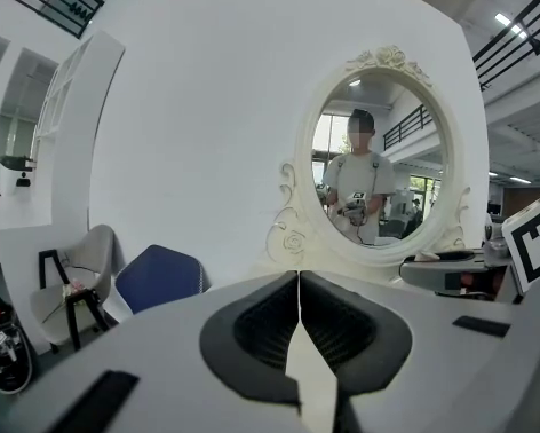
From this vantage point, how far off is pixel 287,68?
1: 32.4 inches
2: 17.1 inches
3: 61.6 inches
2
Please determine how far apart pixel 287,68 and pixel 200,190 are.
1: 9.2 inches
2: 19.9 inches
2
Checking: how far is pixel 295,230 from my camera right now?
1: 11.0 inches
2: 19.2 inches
2
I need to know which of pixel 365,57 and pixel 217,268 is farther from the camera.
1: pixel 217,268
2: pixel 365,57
1
